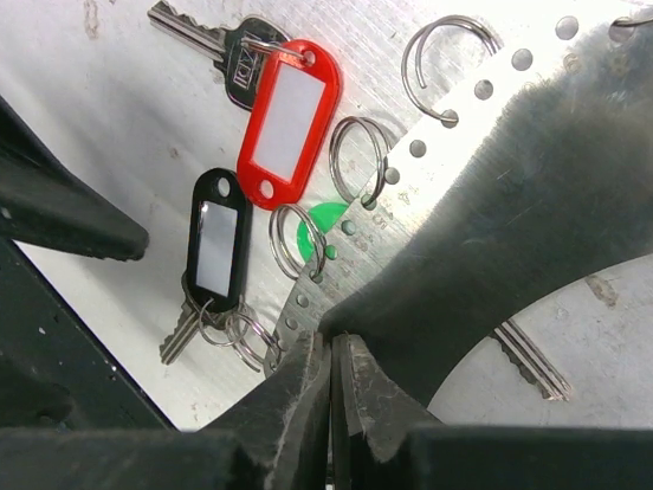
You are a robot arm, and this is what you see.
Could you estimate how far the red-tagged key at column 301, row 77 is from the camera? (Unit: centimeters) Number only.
13.7
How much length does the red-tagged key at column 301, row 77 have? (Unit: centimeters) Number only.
4.8
